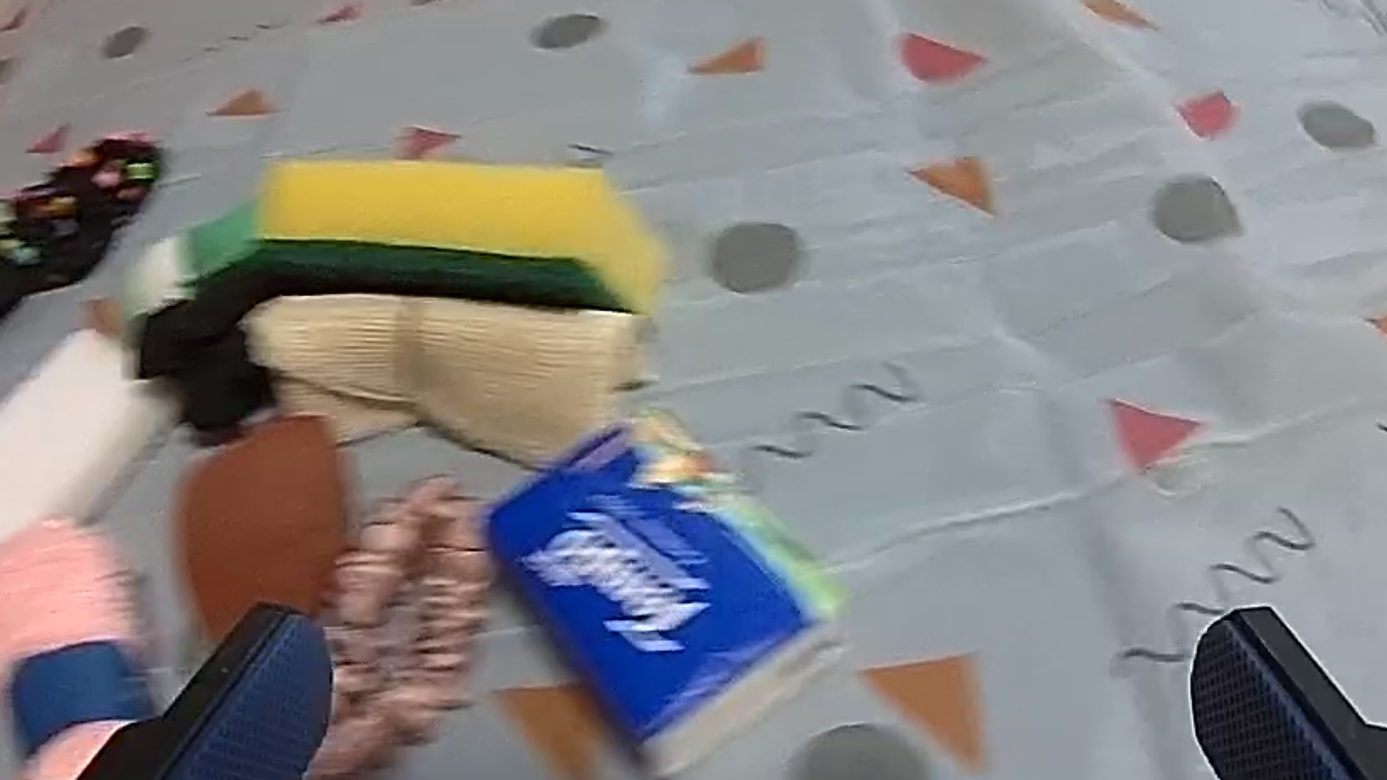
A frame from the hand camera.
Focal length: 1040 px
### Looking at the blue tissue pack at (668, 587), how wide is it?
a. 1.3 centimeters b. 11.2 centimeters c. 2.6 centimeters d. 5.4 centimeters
d

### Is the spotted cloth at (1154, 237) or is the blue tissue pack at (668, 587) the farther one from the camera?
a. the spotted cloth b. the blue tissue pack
a

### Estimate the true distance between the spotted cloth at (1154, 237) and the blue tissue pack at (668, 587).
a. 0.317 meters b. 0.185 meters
b

